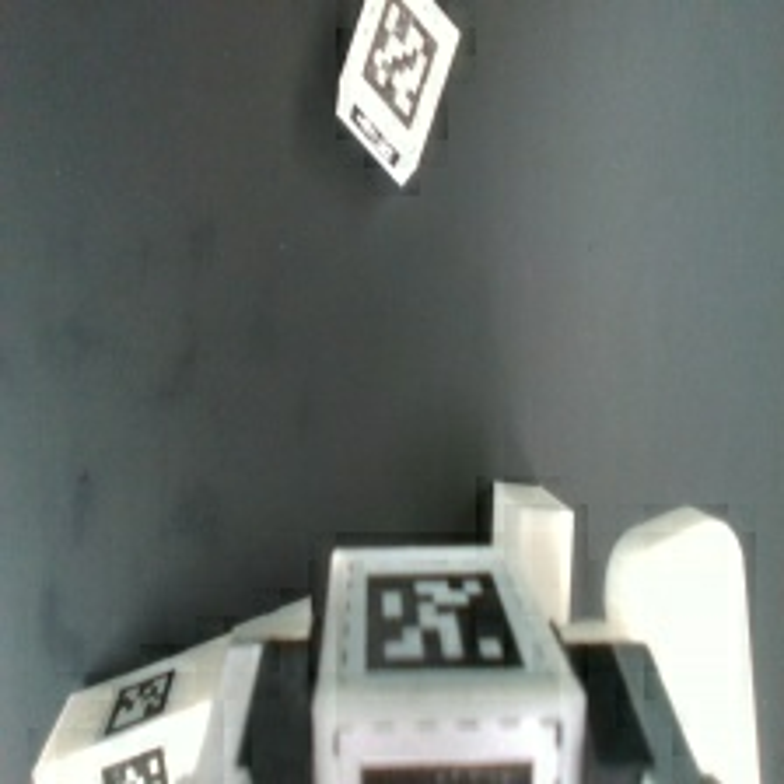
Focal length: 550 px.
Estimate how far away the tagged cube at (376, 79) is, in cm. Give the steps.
Physical size ≈ 3.2 cm
Opposite edges: (343, 68), (436, 99)
Apparent size = sqrt((436 - 343)^2 + (99 - 68)^2) = 98 px
Depth = focal length * physical size / apparent size = 550 * 3.2 / 98 = 18.0 cm
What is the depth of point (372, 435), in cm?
22.1
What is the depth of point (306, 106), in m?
0.213
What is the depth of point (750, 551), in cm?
24.9
